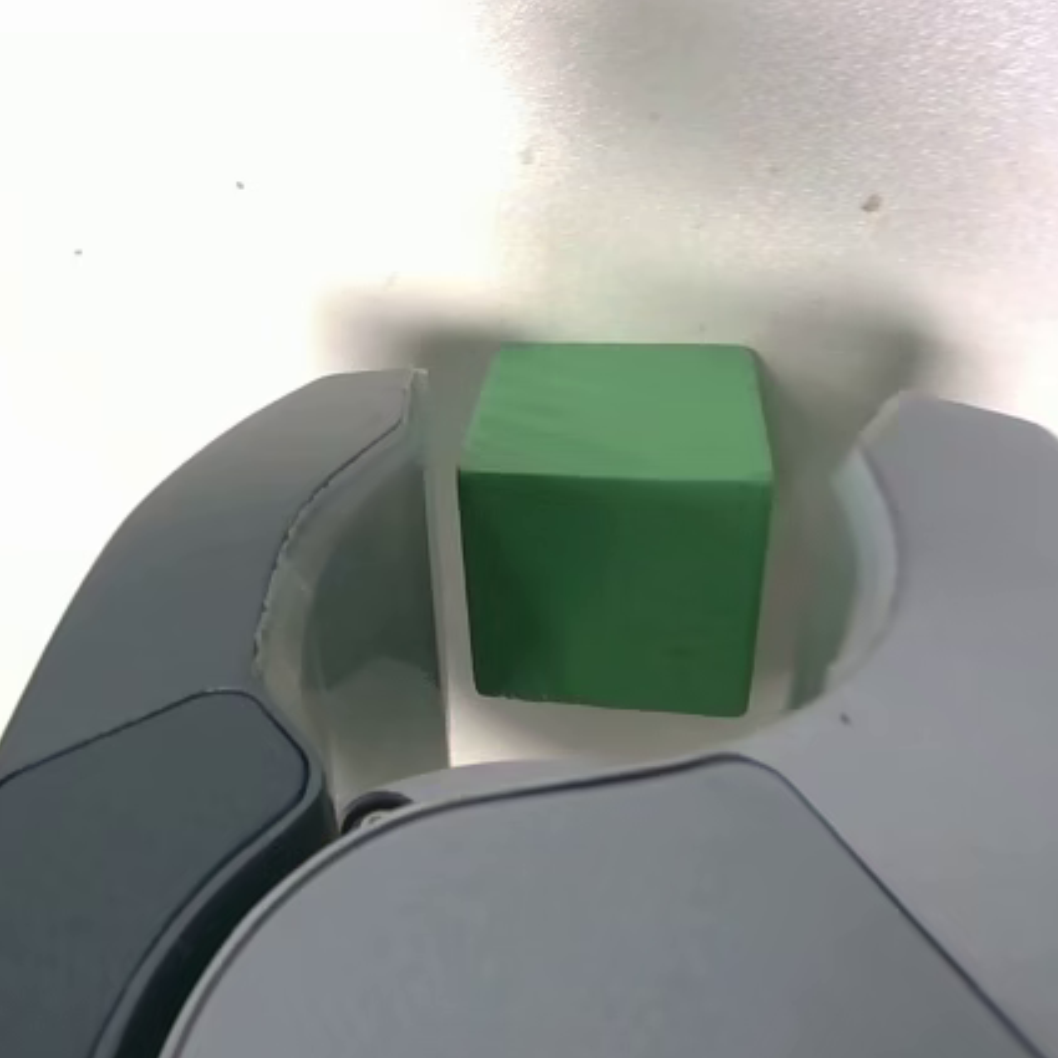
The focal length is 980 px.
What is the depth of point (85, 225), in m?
0.165
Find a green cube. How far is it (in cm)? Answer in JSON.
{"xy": [618, 526], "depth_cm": 12.7}
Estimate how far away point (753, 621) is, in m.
0.130
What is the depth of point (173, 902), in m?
0.062
